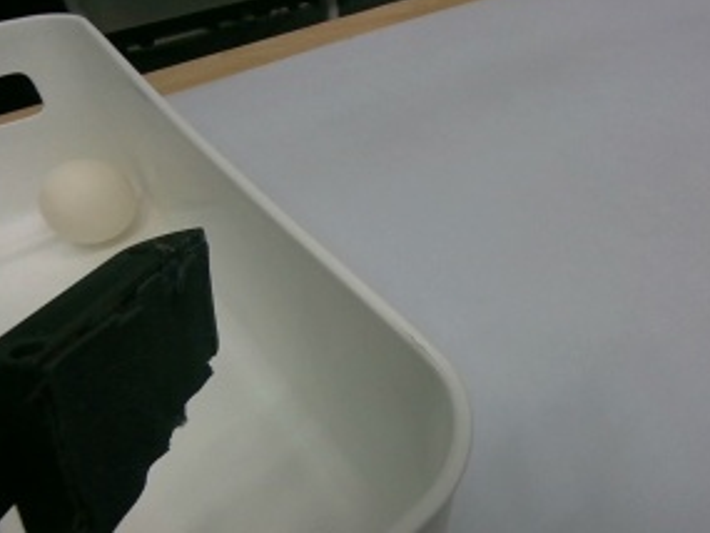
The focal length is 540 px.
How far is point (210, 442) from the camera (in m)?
0.188
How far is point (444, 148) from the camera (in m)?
0.331
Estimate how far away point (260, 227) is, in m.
0.144
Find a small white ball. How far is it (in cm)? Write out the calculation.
Location: (88, 200)
Opposite edges: (69, 162), (109, 243)
Size in pixels = √((109 − 69)² + (243 − 162)²) = 90 px
Actual size ≈ 4.2 cm
Distance from the camera = focal length × actual size ÷ size in pixels = 540 × 4.2 ÷ 90 = 25.2 cm
